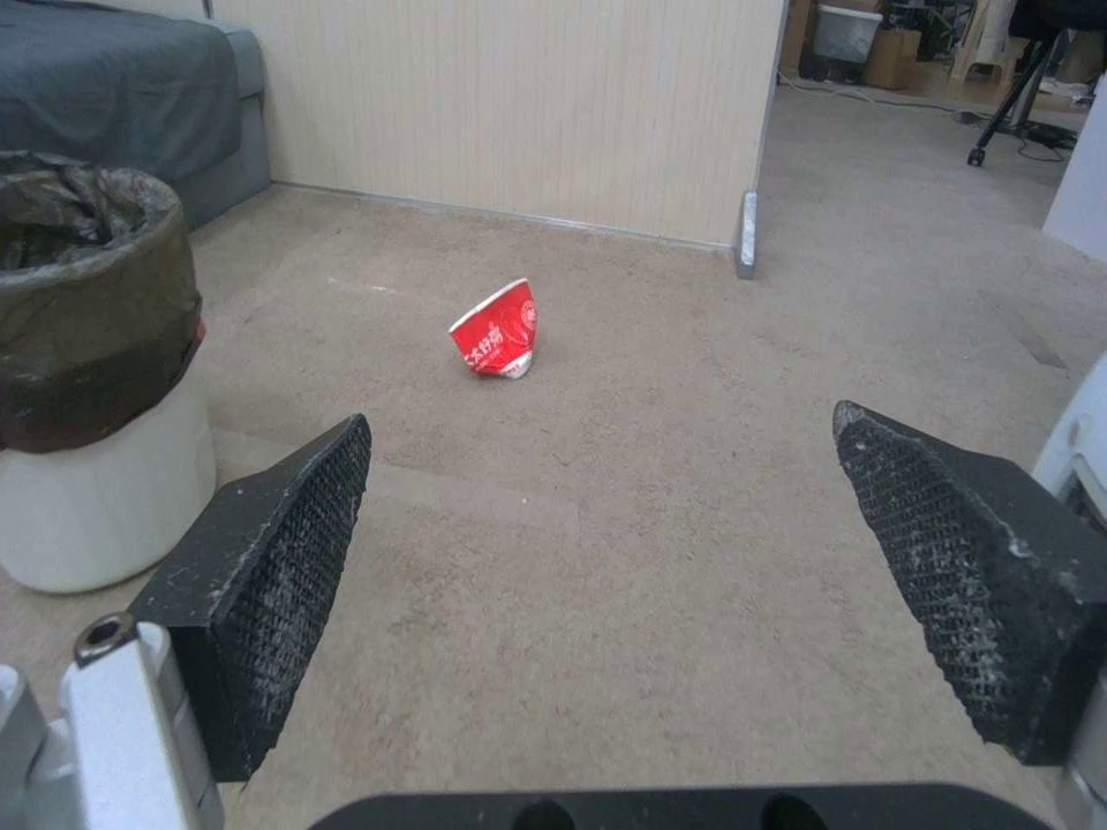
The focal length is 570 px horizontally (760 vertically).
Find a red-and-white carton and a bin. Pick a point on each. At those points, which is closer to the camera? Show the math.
Red-and-white carton: at (498, 333), depth ≈ 89.1 cm
Bin: at (105, 496), depth ≈ 52.4 cm
Depths: 52.4 < 89.1
Closer to the camera: bin
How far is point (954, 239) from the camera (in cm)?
147.3
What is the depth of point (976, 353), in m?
1.006
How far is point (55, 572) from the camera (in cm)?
53.1
